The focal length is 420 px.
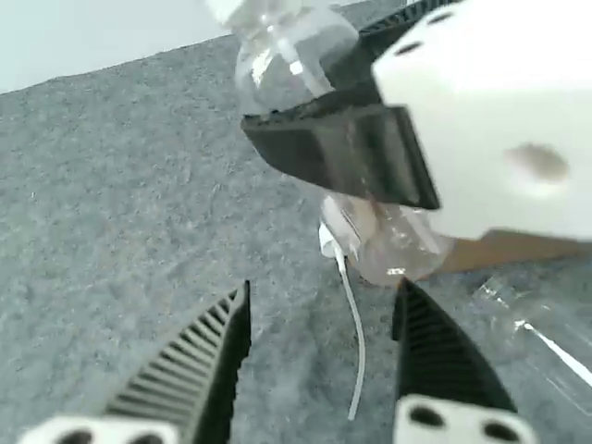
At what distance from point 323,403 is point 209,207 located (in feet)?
0.544

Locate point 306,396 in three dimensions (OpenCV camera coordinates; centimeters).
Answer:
(0.7, 9.8, 24.0)

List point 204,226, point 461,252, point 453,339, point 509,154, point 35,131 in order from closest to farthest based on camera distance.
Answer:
point 509,154
point 453,339
point 461,252
point 204,226
point 35,131

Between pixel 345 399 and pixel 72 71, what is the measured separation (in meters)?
0.421

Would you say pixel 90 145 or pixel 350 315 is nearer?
pixel 350 315

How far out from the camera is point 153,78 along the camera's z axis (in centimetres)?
42.7

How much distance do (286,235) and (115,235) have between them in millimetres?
130

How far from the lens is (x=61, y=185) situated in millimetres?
351

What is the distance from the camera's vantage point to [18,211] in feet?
1.112

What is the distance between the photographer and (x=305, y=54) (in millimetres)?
119

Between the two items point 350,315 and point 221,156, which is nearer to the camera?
point 350,315

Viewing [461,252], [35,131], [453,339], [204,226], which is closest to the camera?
[453,339]

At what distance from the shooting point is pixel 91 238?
31.7 centimetres

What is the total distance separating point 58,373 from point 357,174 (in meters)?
0.253

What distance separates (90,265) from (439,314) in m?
0.268

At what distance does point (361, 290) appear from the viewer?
27.4 centimetres

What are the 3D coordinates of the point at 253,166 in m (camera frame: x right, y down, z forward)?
(-0.034, -0.048, 0.345)

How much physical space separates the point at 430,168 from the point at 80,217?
0.317m

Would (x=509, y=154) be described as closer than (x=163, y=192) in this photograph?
Yes

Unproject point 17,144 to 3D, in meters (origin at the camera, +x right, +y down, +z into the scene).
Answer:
(-0.256, -0.075, 0.386)

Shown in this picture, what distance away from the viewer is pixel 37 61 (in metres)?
0.422

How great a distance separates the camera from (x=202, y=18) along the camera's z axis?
0.440 meters

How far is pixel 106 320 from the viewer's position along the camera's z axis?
0.277 m
